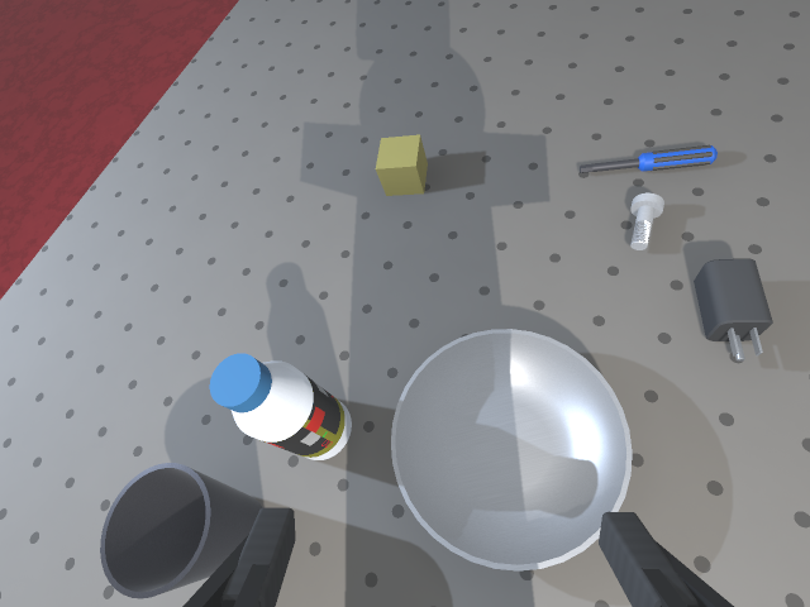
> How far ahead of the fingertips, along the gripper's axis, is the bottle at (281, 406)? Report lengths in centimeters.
Around 16.2 cm to go.
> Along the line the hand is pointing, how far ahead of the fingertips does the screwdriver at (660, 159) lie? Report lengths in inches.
12.4 in or so.
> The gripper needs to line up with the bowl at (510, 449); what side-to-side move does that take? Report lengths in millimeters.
Estimate: 63 mm to the right.
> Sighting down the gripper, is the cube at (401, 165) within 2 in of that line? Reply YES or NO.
NO
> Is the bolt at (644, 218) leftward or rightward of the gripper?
The answer is right.
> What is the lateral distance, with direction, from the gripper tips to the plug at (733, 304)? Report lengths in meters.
Maybe 0.201 m to the right.
